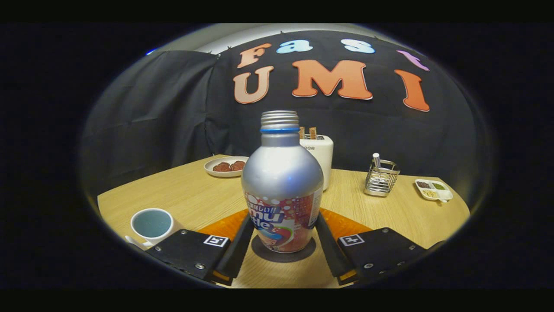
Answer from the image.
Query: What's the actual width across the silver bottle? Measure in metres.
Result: 0.062 metres
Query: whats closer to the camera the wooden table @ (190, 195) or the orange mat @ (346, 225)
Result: the orange mat
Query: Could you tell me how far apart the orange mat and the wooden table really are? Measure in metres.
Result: 0.391 metres
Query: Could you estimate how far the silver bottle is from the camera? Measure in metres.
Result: 0.091 metres
